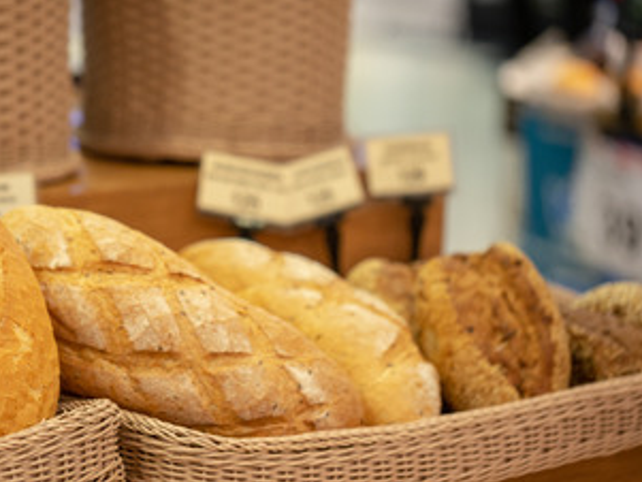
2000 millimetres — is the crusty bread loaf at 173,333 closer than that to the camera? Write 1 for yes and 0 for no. 1
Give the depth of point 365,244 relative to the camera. About 57.2 inches from the camera.
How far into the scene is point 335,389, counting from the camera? About 42.3 inches from the camera.
